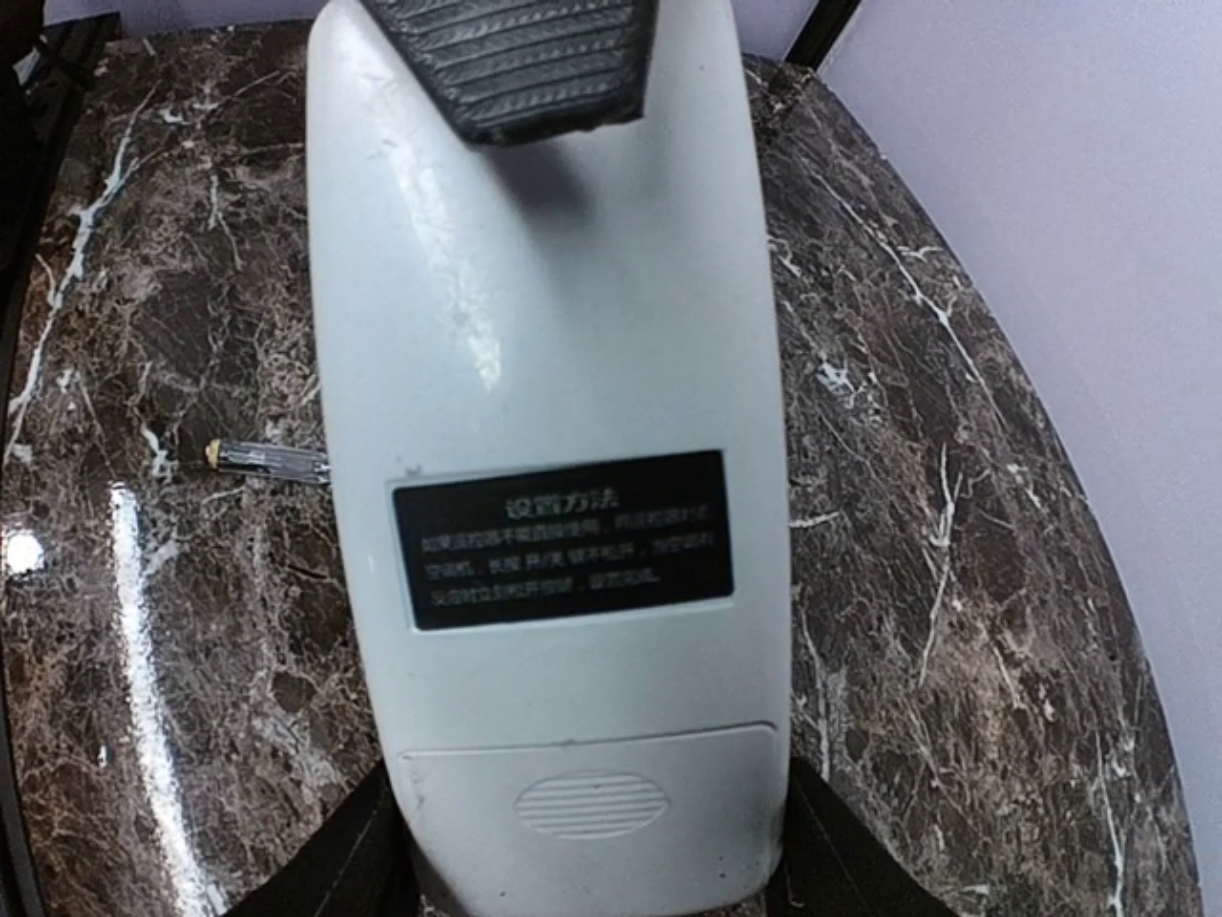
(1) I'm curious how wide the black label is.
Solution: 16 millimetres
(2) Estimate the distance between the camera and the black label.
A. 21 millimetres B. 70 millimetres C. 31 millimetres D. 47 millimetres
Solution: B.
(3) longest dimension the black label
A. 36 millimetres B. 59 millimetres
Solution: A.
